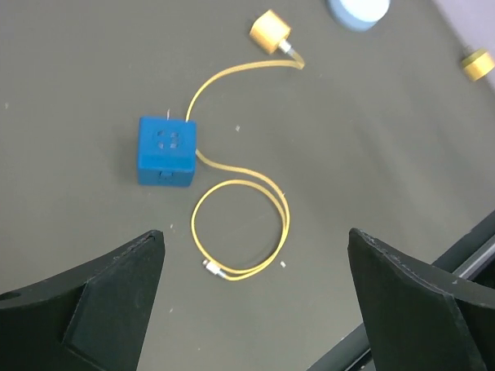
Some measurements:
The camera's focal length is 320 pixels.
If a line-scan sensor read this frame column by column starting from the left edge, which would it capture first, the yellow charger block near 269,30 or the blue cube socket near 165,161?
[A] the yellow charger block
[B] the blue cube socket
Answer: B
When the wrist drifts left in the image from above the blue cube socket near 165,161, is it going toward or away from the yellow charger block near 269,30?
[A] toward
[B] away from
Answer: B
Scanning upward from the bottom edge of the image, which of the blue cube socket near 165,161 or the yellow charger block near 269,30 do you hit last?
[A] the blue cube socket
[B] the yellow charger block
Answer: B
